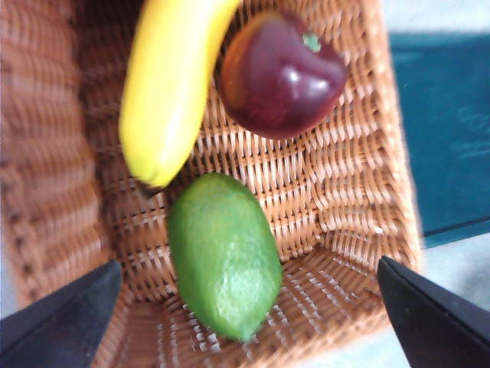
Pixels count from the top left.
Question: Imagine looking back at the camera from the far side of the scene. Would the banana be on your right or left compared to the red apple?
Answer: right

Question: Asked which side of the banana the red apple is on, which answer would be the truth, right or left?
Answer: right

